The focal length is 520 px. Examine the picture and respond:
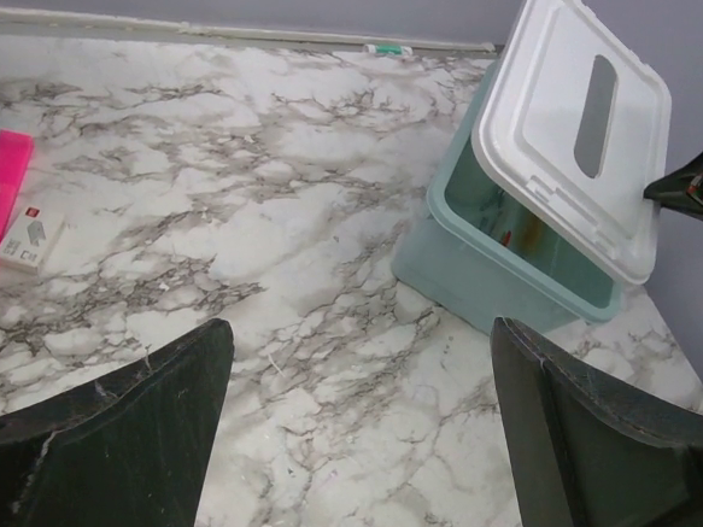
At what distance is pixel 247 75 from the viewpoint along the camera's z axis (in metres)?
0.641

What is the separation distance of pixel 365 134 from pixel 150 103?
25.4 centimetres

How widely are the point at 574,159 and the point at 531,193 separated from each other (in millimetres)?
70

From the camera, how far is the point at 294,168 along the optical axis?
599mm

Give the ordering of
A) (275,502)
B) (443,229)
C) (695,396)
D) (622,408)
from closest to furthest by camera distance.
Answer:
(622,408)
(275,502)
(443,229)
(695,396)

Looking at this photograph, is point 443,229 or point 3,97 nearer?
point 443,229

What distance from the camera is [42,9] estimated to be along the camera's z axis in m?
0.574

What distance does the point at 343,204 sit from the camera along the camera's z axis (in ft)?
1.969

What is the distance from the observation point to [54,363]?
418 mm

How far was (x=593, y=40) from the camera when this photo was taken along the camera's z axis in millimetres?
512

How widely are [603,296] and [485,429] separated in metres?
0.181

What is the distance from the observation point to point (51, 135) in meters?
0.507

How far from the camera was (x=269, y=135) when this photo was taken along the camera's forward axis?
1.992 feet

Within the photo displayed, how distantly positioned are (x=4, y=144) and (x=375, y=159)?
1.245 ft

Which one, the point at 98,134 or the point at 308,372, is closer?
the point at 308,372

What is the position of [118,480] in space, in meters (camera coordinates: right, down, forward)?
(-0.037, 0.035, 0.086)

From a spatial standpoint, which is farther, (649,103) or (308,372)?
(649,103)

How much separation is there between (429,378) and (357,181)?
246 mm

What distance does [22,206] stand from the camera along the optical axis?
465 millimetres

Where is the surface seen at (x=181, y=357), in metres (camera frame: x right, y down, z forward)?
(-0.036, 0.020, 0.113)

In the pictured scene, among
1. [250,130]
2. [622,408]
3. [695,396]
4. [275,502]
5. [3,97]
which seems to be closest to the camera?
[622,408]

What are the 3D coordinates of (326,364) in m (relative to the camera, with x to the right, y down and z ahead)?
(-0.023, 0.096, 0.500)

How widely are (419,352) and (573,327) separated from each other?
237 mm
